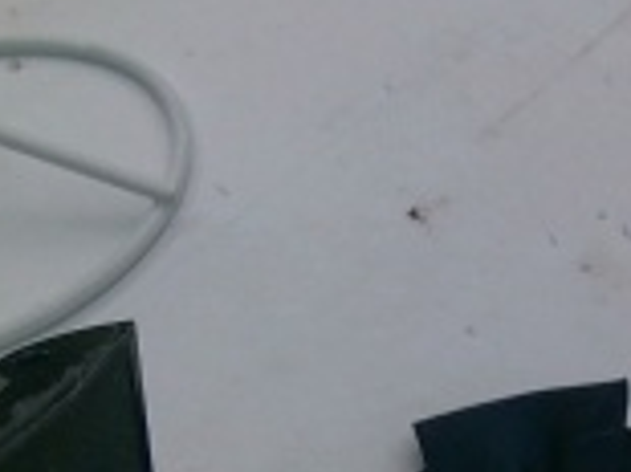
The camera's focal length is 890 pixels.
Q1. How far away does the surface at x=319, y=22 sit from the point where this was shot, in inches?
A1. 12.7 in

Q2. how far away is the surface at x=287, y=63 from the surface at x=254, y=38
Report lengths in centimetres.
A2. 1.9 cm

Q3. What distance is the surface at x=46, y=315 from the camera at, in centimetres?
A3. 24.1 cm

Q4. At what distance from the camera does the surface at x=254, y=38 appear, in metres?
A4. 0.321 m

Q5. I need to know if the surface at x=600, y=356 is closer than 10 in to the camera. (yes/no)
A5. yes

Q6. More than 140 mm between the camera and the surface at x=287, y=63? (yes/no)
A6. yes

